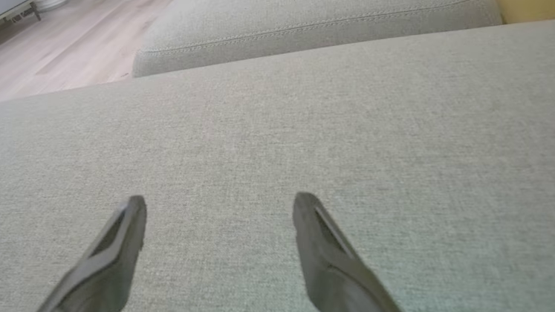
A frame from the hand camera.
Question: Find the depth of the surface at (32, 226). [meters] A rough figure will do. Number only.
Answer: 0.20

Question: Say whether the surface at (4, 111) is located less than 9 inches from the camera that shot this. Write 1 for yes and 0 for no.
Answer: 0

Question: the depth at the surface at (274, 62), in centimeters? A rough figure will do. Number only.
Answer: 35

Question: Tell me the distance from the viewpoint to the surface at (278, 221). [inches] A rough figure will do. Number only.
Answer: 7

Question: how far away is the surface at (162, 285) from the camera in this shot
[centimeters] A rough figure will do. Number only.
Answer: 16

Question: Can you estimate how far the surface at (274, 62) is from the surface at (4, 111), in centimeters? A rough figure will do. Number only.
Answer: 31

